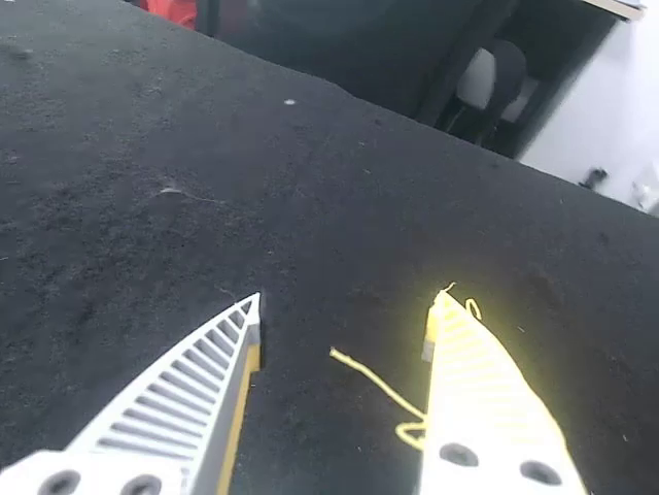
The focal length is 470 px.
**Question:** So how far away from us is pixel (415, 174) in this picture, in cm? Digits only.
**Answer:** 36.5

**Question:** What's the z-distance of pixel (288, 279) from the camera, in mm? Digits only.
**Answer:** 261

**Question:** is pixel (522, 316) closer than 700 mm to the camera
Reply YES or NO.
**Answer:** YES.

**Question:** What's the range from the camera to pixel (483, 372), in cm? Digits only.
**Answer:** 9.9

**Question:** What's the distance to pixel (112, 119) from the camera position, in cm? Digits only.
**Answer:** 31.6

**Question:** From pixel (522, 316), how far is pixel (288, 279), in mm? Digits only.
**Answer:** 147

